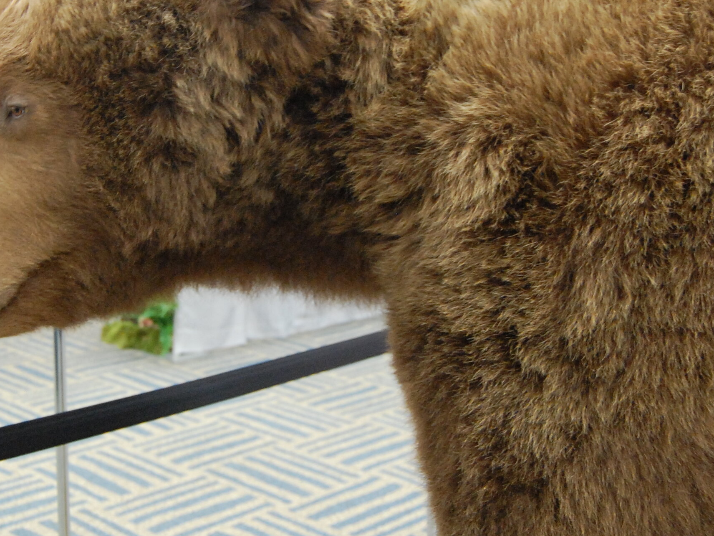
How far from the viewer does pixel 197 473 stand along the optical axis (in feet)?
12.1

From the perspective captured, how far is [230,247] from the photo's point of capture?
1132 millimetres

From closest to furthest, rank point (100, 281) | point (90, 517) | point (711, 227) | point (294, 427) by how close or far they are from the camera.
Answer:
point (711, 227) → point (100, 281) → point (90, 517) → point (294, 427)

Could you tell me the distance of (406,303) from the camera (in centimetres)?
101

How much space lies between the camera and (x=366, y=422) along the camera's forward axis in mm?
4311

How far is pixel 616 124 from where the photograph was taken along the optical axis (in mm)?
923

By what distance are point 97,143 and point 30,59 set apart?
12cm

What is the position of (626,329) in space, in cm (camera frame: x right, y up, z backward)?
(25, -6, -92)

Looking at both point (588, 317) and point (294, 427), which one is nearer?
point (588, 317)

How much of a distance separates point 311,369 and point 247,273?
70 centimetres

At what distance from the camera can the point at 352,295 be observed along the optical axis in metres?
1.22

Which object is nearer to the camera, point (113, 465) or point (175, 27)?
point (175, 27)

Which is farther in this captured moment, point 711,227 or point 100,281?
point 100,281

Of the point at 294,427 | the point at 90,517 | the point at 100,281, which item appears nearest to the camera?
the point at 100,281

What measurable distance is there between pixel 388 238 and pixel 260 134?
7.3 inches

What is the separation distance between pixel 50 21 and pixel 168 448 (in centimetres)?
310

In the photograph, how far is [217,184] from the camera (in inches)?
42.1

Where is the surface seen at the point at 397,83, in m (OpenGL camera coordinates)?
(0.04, 0.20, -1.02)

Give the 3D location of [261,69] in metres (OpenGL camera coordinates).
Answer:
(-0.11, 0.22, -1.03)

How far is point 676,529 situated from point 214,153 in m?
0.60

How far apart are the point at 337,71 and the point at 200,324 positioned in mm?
4304

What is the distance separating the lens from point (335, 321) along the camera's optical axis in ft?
19.6

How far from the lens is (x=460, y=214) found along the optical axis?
3.16ft
